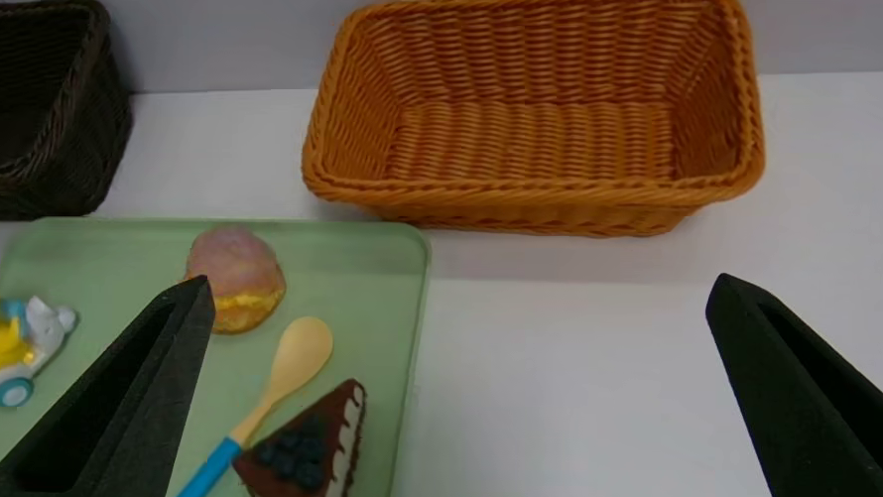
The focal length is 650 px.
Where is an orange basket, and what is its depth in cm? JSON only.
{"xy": [545, 114], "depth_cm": 51.7}
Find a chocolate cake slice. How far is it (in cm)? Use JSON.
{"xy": [294, 469], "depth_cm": 37.0}
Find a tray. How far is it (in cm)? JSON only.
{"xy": [91, 263], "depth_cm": 54.0}
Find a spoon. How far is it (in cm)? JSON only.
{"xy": [303, 352], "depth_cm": 45.7}
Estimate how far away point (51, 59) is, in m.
0.59
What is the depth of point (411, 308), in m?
0.47
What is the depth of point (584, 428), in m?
0.40
